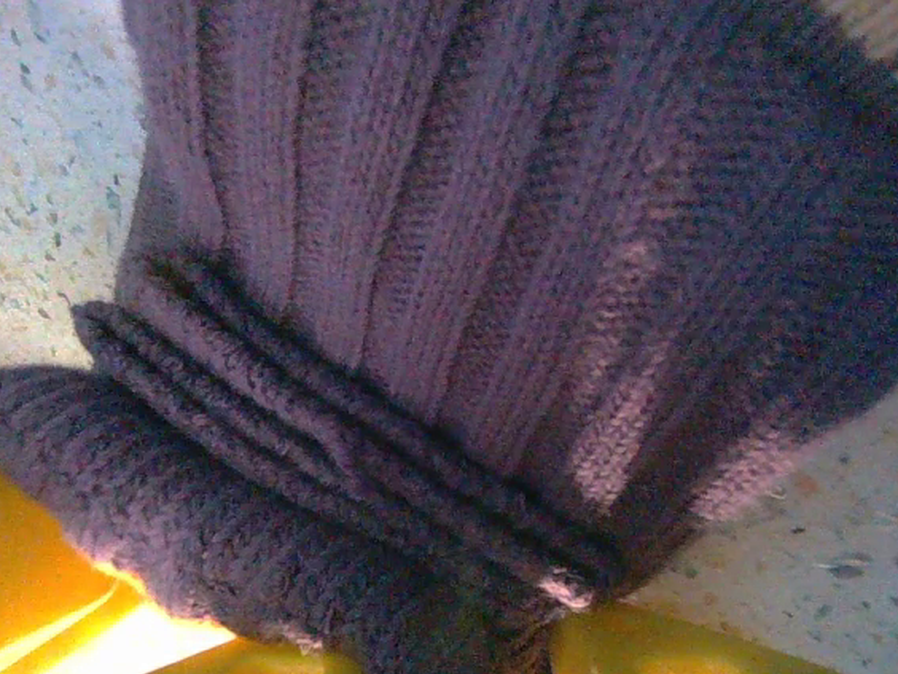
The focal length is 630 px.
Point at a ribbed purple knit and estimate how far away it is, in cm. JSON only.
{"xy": [495, 287], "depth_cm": 6.4}
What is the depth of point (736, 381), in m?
0.061
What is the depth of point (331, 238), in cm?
6.8
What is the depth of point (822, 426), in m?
0.063
